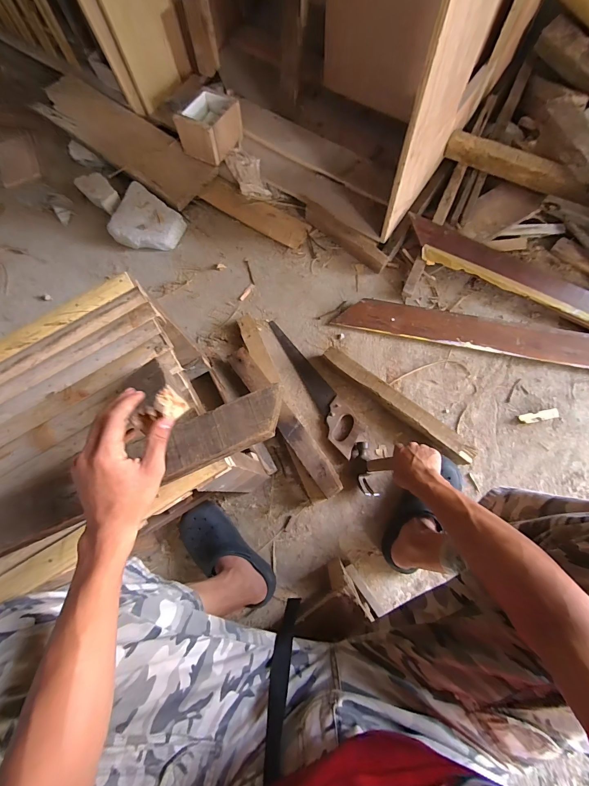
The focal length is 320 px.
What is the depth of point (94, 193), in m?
1.015
